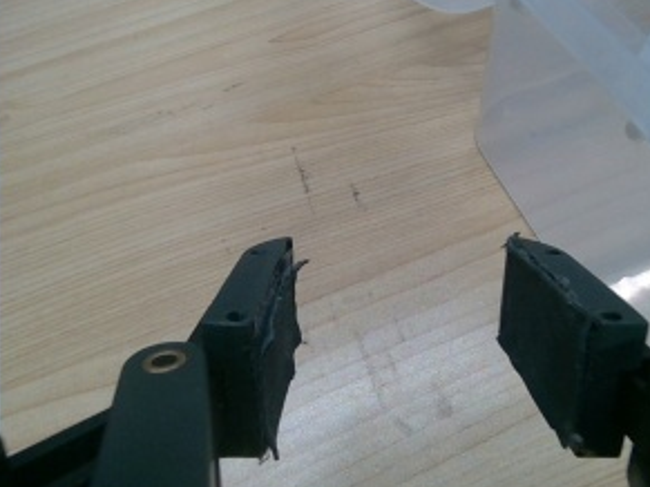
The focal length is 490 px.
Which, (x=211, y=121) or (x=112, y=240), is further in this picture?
(x=211, y=121)

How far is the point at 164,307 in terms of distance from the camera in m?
0.213

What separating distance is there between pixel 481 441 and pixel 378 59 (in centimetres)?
19.7

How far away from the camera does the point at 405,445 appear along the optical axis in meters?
0.173

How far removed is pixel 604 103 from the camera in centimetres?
13.6

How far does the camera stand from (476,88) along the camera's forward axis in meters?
0.245

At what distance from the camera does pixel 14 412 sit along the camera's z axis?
0.200 meters

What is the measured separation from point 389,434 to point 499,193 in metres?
0.114

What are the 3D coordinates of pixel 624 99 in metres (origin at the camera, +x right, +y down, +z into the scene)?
(0.075, -0.036, 0.117)

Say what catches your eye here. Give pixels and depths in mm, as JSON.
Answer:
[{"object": "bin", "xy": [590, 148], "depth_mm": 150}]

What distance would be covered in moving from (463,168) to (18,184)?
0.740ft

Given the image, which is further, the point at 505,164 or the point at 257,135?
the point at 257,135

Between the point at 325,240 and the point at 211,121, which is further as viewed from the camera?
the point at 211,121

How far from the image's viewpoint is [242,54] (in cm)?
28.0

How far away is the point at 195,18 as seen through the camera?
30.0cm

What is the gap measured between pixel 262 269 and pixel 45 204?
8.10 inches

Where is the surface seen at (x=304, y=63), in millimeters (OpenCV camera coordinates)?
(-11, -100, 270)

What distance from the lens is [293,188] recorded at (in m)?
0.232
